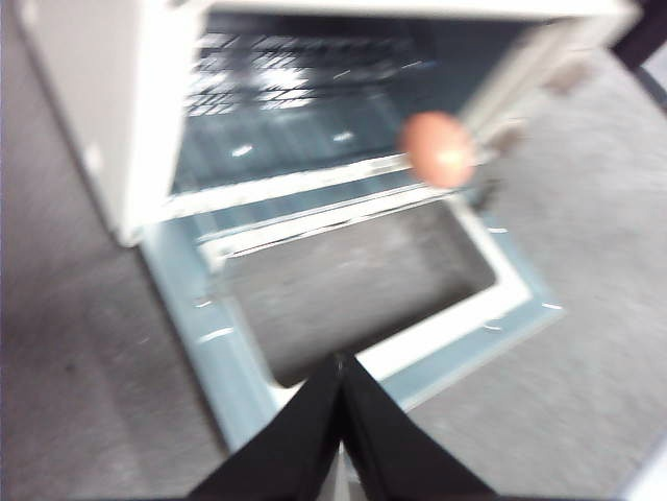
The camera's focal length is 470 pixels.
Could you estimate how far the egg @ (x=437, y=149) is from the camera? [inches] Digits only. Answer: 14.4
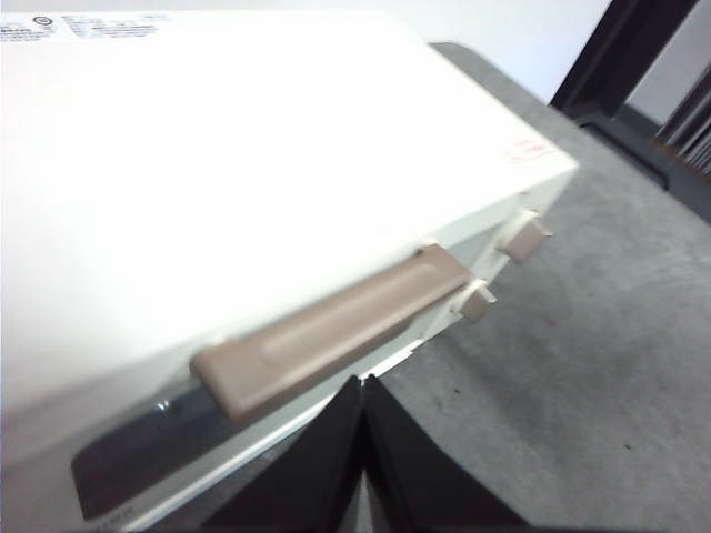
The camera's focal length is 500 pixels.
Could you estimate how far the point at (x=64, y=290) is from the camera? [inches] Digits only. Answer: 6.3
